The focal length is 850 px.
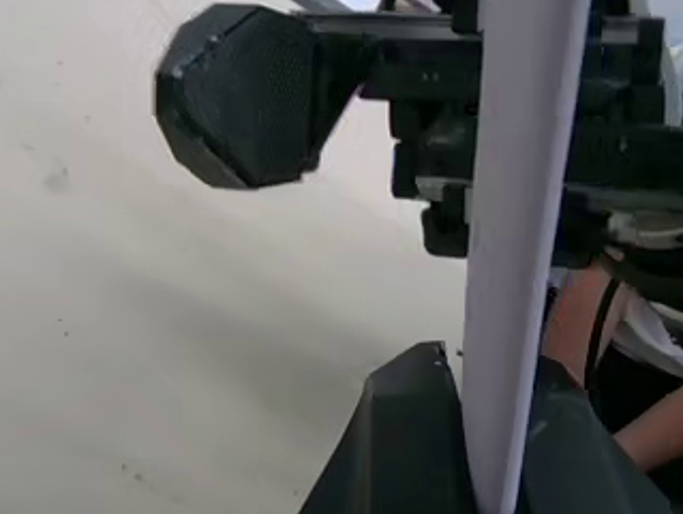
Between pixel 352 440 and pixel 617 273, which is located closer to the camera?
pixel 352 440

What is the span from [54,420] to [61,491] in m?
0.022

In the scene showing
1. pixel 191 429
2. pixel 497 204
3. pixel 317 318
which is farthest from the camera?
pixel 317 318

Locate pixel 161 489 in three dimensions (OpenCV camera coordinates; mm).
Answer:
(-47, 61, 223)

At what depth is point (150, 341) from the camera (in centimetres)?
26.3

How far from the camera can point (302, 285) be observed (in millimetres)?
331

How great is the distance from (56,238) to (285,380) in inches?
3.40

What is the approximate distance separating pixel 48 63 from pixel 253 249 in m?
0.116

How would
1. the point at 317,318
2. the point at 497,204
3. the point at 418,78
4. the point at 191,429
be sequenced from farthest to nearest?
1. the point at 317,318
2. the point at 191,429
3. the point at 418,78
4. the point at 497,204

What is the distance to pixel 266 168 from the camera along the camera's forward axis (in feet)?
0.602

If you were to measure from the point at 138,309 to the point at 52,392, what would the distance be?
0.049 meters

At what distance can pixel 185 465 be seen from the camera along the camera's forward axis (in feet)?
0.766

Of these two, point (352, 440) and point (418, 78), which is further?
point (418, 78)

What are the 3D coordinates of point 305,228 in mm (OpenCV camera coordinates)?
(-16, -12, 366)

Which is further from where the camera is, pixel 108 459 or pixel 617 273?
pixel 617 273

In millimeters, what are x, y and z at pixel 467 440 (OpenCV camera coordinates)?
(10, 14, 64)

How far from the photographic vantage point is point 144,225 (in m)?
0.307

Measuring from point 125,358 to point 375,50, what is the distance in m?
0.122

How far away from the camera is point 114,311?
264mm

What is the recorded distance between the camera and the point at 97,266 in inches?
10.89

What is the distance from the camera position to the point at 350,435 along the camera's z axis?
0.075 m

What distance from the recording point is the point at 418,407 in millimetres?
74

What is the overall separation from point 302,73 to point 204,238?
0.484 feet
